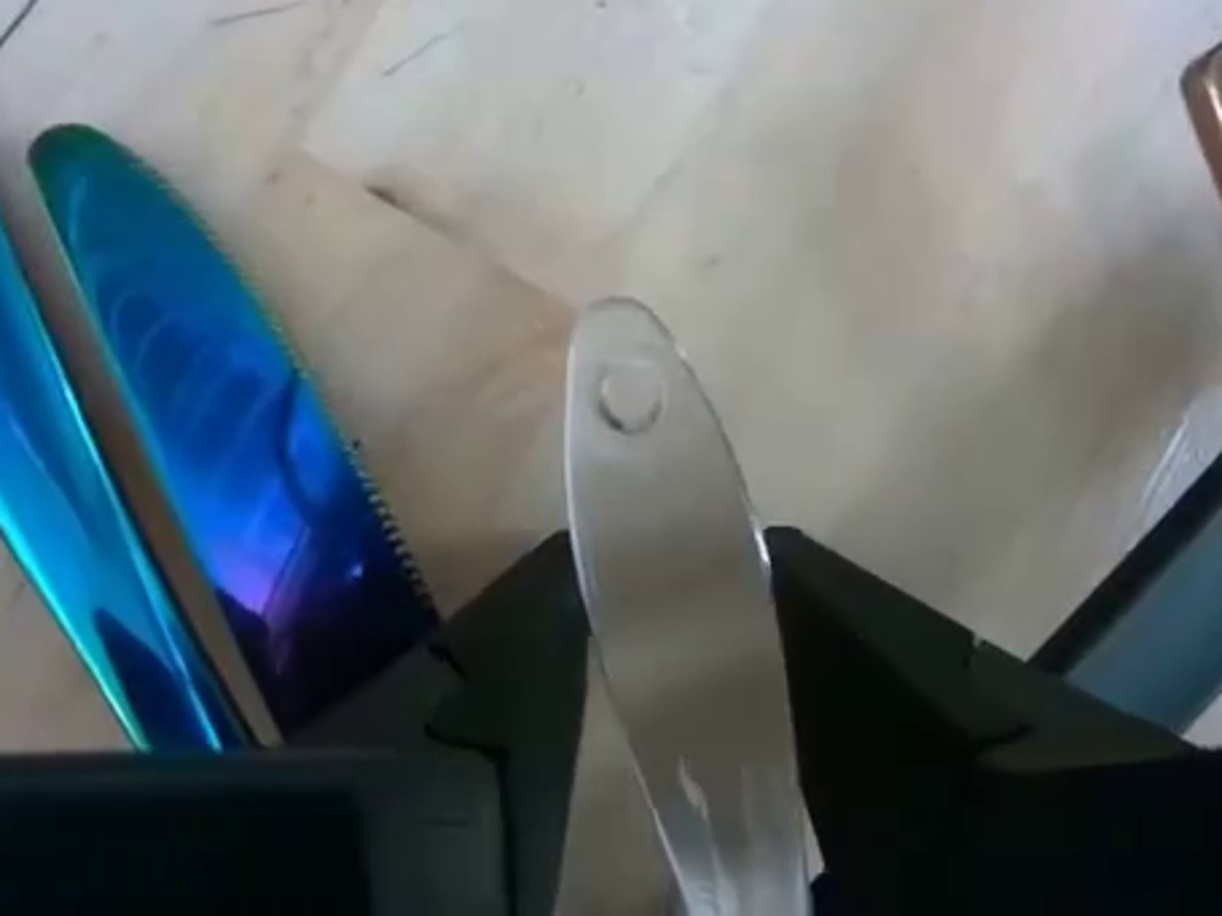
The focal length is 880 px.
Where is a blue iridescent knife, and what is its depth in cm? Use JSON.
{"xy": [277, 509], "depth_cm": 9.2}
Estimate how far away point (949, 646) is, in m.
0.073
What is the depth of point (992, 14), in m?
0.126
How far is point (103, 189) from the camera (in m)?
0.094
